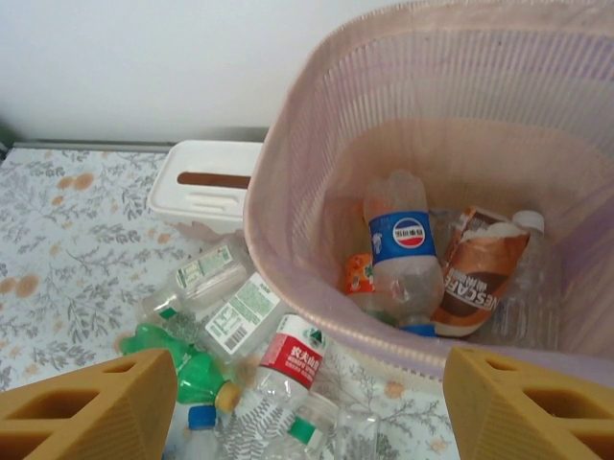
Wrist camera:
Tapping the brown coffee bottle near column 480, row 273 on its left edge sends it which way, toward the centre or away from the centre of the image?
Answer: Away from the centre.
To centre the brown coffee bottle near column 480, row 273 in the next shot, should the wrist yaw left or right?
Answer: Right.
